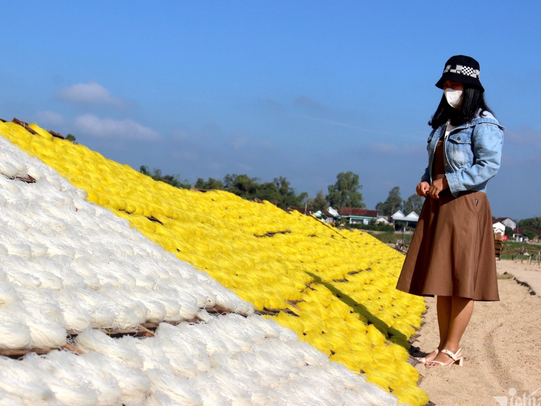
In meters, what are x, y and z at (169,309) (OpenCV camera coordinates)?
(-0.39, 0.41, 2.13)

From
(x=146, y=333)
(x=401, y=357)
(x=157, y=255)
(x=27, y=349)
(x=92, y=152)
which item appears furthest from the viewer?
(x=92, y=152)

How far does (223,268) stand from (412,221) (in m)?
67.1

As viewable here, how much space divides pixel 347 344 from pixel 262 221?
3.03 metres

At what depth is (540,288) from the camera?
27.6 ft

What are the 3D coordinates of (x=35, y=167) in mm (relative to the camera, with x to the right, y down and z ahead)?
(-1291, -193, 3008)

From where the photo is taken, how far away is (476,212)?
324cm

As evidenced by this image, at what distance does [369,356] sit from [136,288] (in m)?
1.41

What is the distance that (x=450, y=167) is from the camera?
329 cm

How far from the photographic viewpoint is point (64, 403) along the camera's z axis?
131 cm

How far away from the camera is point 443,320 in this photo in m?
3.42

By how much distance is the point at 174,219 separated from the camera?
4039mm

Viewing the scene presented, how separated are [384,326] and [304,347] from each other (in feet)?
5.23

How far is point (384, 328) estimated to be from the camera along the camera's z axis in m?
3.82

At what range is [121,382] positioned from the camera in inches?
58.6

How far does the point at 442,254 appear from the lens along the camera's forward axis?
3.26m

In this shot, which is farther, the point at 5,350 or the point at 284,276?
the point at 284,276

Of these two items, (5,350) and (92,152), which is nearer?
(5,350)

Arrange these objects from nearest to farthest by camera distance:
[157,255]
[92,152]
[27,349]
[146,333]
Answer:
[27,349], [146,333], [157,255], [92,152]

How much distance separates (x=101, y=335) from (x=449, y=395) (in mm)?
1929

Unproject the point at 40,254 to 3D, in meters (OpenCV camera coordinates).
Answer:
(-0.87, 0.19, 2.07)

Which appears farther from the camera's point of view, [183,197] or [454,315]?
[183,197]

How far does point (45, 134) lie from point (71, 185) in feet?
4.31
